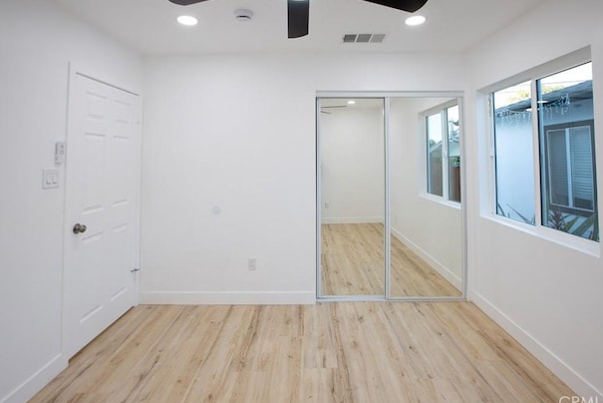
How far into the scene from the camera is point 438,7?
2.20 metres

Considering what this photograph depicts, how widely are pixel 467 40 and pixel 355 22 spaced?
111 cm

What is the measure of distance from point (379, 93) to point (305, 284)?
2.06m

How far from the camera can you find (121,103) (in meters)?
2.77

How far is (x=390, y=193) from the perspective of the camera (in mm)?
3177

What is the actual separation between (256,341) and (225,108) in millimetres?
2162

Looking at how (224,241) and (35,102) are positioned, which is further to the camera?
(224,241)

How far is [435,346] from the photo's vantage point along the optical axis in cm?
236

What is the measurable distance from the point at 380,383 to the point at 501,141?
2277 millimetres

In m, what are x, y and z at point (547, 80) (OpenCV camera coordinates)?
(1.79, -0.88, 2.25)

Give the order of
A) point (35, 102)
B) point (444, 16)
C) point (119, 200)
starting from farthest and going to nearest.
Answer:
point (119, 200), point (444, 16), point (35, 102)

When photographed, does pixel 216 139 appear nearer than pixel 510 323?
No

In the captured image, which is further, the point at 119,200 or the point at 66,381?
the point at 119,200

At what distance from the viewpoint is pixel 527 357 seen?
2216 mm

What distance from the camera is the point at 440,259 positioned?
329 centimetres

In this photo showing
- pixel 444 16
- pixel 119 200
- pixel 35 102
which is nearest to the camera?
pixel 35 102

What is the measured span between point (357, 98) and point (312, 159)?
77cm

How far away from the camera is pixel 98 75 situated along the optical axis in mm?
2479

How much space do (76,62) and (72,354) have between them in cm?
210

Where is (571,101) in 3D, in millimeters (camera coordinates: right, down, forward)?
(1787, -663, 2050)

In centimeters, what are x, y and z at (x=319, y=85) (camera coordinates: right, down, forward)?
(18, -115, 309)

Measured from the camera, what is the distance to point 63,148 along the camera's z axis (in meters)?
2.14

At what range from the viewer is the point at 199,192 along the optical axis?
124 inches
